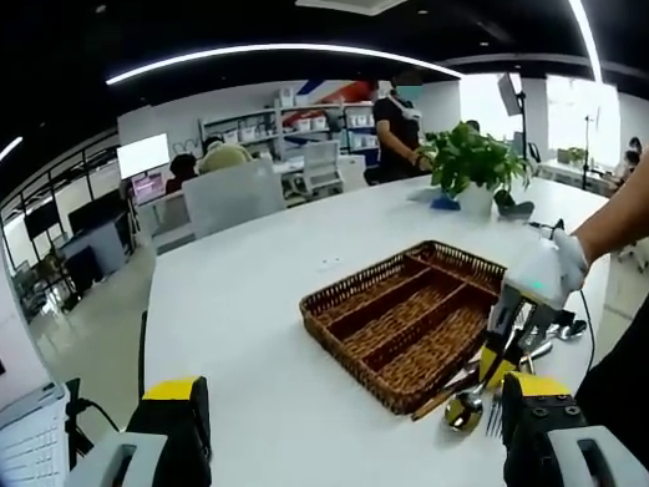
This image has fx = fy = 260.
From the viewpoint of this shot, is pixel (127,284) under 4 ft away?
(A) No
(B) Yes
(A) No
What distance is pixel (336,61) from the camera at?
(A) 16.5 ft
(B) 10.8 ft
(A) 16.5 ft
which is nearer, pixel (414,207) or pixel (346,373)
(A) pixel (414,207)
(B) pixel (346,373)
(B) pixel (346,373)
Find the depth of pixel (264,380).
(A) 2.8 ft
(B) 1.8 ft
(C) 1.1 ft
(C) 1.1 ft
